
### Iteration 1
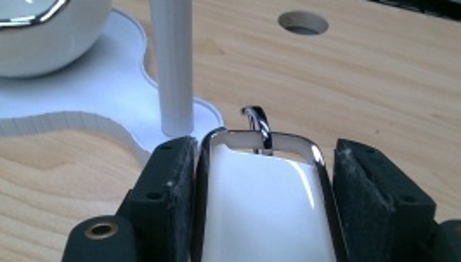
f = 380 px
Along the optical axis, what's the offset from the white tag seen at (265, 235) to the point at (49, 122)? ~16.1cm.
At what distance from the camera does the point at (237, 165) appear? ~10.5cm.
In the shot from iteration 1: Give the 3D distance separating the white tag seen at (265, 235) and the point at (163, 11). ~13.5cm.
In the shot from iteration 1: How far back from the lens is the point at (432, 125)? ~27.3cm.

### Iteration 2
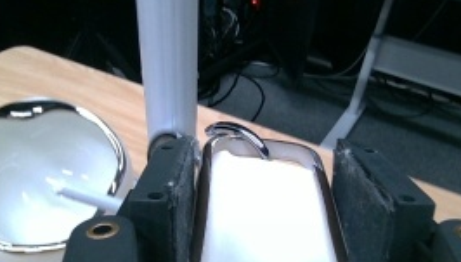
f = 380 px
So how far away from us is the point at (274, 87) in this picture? ~191.2cm.
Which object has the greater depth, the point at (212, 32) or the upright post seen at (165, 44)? The point at (212, 32).
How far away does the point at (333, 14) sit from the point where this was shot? ~198.1cm.
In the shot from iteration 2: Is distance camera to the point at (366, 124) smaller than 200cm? Yep.
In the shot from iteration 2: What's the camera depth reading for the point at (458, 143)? ~162.5cm.
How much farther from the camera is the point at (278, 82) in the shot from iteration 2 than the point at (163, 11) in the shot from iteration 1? 177.0cm.
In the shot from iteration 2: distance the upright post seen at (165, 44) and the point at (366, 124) ~170.5cm.
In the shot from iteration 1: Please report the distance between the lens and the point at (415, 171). ~24.0cm.
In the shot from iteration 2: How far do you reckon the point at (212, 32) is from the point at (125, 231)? ~181.3cm.
